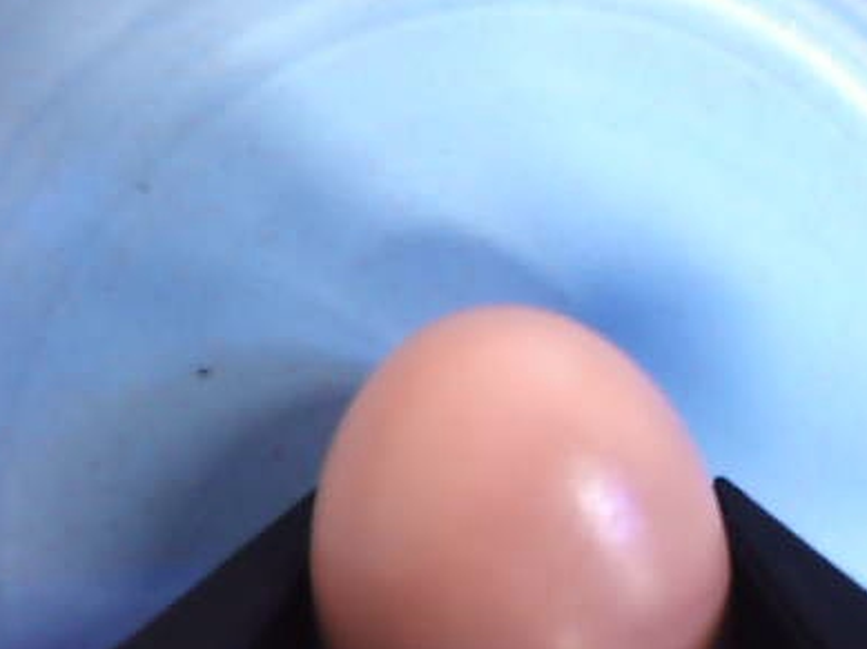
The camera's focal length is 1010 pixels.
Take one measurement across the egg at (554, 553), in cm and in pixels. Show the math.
Actual size ≈ 4.1 cm
Edge pixels: (310, 553), (725, 553)
Size in pixels = 725 - 310 = 415 px
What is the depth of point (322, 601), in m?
0.095
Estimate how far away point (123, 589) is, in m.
0.129
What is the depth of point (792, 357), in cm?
15.0
